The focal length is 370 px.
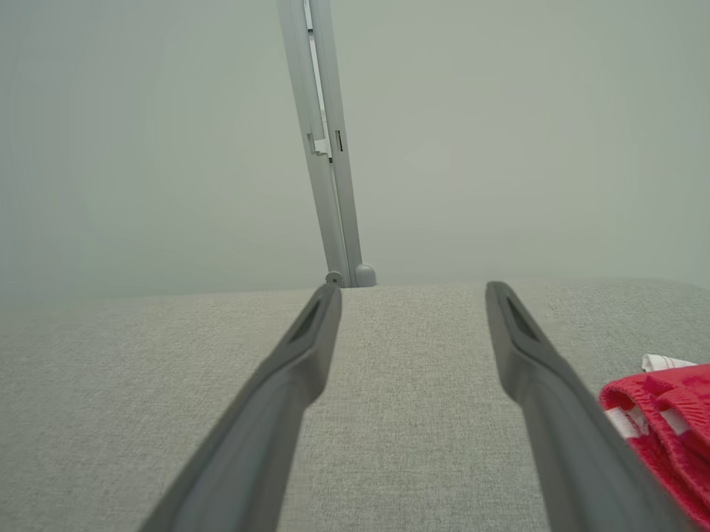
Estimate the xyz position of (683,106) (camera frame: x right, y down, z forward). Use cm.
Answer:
(51.8, -25.5, 50.6)

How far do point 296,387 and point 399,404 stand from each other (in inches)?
7.55

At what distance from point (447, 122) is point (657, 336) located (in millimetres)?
439

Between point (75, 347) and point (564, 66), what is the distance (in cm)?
71.5

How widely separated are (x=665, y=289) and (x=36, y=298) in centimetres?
117.1

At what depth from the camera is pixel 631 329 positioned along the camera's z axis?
0.29m

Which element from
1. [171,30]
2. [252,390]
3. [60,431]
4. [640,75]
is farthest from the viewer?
[171,30]

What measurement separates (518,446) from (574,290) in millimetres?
222

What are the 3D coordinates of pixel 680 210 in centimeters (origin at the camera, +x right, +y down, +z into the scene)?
(57.7, -10.0, 57.5)

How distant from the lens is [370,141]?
0.62m

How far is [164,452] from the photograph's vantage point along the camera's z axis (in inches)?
9.77

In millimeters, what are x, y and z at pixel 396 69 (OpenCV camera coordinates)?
(66, -308, 566)

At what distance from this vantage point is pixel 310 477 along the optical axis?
217 millimetres

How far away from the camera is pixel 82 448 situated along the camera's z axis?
0.854ft

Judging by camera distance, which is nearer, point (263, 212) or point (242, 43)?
point (242, 43)

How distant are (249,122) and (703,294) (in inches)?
26.49

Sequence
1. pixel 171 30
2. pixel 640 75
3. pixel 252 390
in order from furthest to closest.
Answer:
1. pixel 171 30
2. pixel 640 75
3. pixel 252 390

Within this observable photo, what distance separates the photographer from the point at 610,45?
493 millimetres

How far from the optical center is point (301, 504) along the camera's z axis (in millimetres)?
204

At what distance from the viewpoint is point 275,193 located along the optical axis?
0.68m

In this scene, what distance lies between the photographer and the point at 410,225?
0.68 m

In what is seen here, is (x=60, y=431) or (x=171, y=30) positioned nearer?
(x=60, y=431)
